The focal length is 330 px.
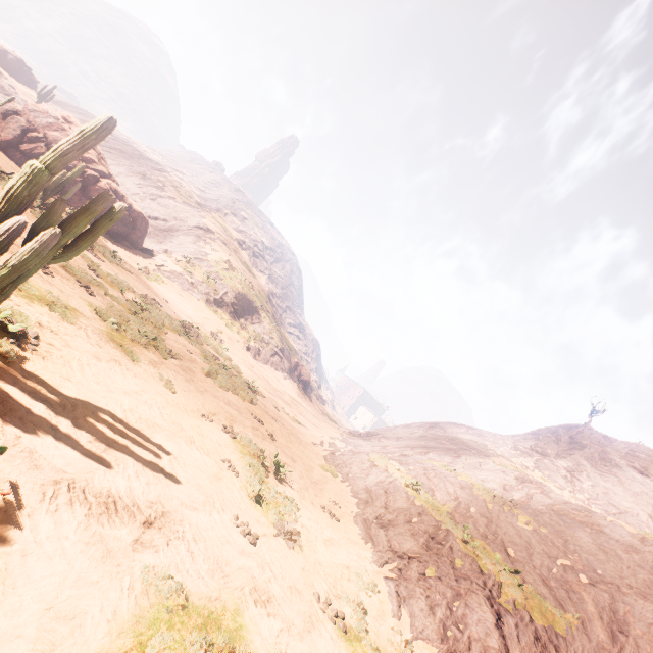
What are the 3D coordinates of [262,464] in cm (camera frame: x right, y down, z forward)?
(-206, 446, 1052)

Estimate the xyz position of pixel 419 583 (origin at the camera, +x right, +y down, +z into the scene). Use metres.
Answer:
(2.66, 7.32, 9.31)

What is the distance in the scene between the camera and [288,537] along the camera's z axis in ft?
24.3

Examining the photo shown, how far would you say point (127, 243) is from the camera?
26.6 m

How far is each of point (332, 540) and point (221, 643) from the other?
6447mm

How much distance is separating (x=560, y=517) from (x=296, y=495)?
14.6m

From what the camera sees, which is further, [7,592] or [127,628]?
[127,628]

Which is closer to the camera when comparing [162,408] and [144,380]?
[162,408]

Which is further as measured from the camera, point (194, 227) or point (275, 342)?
point (194, 227)

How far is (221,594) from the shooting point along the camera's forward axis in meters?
4.70

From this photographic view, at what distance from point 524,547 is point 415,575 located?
282 inches

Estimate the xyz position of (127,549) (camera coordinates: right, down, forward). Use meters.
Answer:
(-2.51, 2.80, 4.11)

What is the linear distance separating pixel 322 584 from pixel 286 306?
2437 inches

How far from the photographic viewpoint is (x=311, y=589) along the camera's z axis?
6.66 m

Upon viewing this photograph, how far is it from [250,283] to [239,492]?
37515mm

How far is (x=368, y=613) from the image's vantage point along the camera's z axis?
25.0 ft

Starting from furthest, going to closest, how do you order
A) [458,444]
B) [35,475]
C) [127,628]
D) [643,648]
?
[458,444], [643,648], [35,475], [127,628]

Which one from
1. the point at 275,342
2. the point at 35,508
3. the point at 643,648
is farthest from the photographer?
the point at 275,342

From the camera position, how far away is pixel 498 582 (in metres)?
10.0

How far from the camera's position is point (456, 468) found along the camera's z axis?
22375 millimetres

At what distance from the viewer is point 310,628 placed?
5.61m

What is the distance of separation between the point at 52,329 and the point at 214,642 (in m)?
6.88

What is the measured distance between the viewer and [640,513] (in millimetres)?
26516
